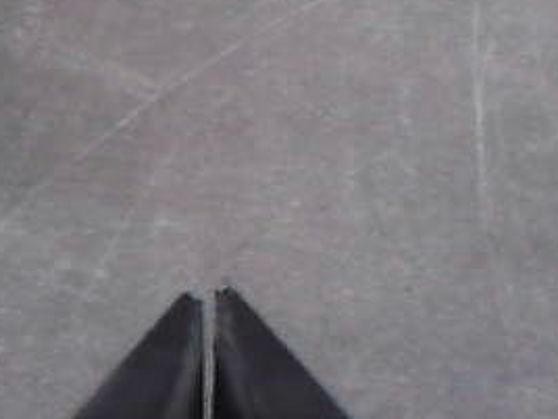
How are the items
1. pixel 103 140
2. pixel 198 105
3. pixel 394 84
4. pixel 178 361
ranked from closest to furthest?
pixel 178 361, pixel 103 140, pixel 198 105, pixel 394 84

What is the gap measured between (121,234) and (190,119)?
0.07 meters

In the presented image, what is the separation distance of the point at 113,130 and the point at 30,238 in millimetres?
65

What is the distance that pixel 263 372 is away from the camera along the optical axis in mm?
104

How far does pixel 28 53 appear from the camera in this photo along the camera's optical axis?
367 mm

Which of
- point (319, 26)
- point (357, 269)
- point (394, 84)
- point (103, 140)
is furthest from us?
point (319, 26)

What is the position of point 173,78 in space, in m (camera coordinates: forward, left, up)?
(0.372, 0.042, 0.052)

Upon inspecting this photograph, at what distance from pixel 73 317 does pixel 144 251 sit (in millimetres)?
35

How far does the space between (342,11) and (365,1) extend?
0.02 m

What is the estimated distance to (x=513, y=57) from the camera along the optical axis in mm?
433

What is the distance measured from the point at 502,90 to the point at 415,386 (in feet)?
0.58

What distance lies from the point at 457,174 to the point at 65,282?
15.4 cm

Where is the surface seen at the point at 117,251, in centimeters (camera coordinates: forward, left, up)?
(29.2, 5.0, -1.3)

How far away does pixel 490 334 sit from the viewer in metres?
0.29

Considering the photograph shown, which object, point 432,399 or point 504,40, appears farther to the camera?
point 504,40

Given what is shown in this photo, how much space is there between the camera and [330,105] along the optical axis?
376mm

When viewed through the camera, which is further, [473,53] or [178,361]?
[473,53]

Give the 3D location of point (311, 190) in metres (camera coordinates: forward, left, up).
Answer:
(0.333, -0.011, 0.007)

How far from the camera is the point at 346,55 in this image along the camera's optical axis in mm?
410

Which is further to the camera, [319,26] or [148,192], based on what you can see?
[319,26]

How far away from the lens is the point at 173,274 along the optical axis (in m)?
0.29

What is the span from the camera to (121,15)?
40.3 cm

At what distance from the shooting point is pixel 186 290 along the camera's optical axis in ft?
0.94
